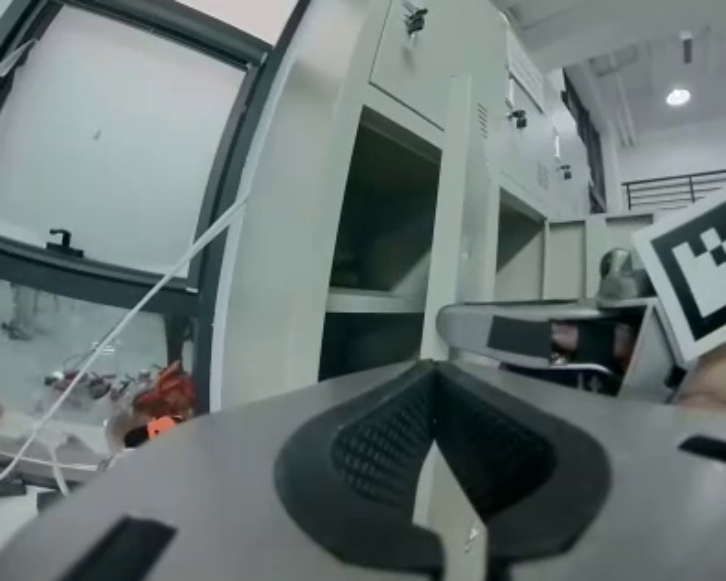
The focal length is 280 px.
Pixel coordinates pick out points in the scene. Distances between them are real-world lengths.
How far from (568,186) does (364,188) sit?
0.622 metres

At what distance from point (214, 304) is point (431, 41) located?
33.43 inches

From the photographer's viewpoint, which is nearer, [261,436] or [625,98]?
[261,436]

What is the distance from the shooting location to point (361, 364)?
0.698 m

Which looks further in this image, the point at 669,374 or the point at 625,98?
the point at 625,98

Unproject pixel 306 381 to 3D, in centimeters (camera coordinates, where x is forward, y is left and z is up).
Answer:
(26.7, 5.3, -8.4)

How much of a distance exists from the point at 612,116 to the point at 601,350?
6.879 meters

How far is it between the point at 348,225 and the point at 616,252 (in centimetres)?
64.9

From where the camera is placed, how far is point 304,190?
0.909ft

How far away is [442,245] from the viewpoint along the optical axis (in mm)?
190

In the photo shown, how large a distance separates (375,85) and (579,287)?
0.573 metres

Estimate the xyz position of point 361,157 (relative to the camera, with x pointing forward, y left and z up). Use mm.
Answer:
(413, 9, 210)

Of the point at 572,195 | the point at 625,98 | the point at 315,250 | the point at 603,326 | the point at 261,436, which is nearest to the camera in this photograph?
the point at 261,436

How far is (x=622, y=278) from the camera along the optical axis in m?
0.111

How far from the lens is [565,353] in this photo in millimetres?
128

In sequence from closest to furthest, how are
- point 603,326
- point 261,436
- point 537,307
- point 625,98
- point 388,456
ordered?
point 261,436 < point 388,456 < point 603,326 < point 537,307 < point 625,98

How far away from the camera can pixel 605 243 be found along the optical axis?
0.443 metres

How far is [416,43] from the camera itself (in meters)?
0.285

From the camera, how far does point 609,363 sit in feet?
0.368

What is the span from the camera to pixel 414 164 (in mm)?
394

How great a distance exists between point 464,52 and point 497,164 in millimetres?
213

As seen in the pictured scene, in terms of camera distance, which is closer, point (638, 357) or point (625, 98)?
point (638, 357)

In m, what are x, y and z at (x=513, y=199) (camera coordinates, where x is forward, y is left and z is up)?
(0.464, -0.289, 0.170)
